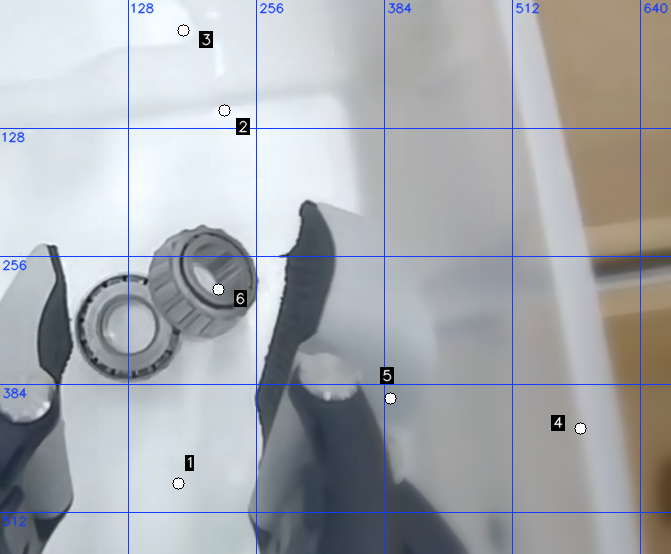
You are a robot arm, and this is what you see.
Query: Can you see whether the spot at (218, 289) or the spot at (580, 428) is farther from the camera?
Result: The spot at (218, 289) is more distant.
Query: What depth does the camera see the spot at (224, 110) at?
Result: 0.218m.
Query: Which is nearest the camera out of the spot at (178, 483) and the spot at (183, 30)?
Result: Pretty sure it's the spot at (183, 30).
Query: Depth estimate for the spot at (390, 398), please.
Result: Depth: 0.098m.
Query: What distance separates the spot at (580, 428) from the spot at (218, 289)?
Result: That's roughly 0.106m.
